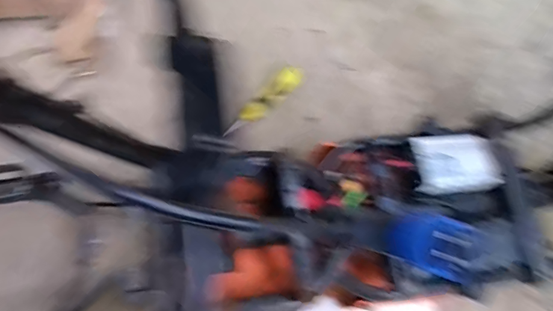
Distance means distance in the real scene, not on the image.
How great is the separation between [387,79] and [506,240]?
1.041 ft

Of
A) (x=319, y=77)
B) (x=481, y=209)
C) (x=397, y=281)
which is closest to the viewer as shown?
(x=397, y=281)

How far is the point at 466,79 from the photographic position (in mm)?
723

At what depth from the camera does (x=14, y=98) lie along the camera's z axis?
336 mm

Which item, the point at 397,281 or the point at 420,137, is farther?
the point at 420,137

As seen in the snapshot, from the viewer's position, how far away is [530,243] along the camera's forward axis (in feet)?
1.811

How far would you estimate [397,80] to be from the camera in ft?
2.382

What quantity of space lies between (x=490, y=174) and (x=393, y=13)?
338 mm

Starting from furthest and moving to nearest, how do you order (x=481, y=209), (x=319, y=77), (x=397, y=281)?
1. (x=319, y=77)
2. (x=481, y=209)
3. (x=397, y=281)

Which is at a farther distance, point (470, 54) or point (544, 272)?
point (470, 54)

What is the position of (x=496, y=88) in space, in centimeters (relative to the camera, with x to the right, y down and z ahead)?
(36.8, -11.3, 71.7)

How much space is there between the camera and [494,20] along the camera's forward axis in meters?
0.737

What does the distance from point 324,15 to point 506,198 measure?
411mm

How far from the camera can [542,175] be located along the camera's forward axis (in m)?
0.572

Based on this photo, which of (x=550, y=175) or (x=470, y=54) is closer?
(x=550, y=175)

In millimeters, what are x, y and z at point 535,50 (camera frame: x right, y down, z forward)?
(436, -176, 726)

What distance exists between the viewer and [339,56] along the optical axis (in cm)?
72.3

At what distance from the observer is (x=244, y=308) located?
1.580ft

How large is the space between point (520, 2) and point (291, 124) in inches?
17.78

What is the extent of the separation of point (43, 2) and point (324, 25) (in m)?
0.472

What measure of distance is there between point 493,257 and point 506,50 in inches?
14.96

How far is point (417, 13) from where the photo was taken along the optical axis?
0.742 m

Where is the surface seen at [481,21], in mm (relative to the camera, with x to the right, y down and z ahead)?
(352, -229, 737)
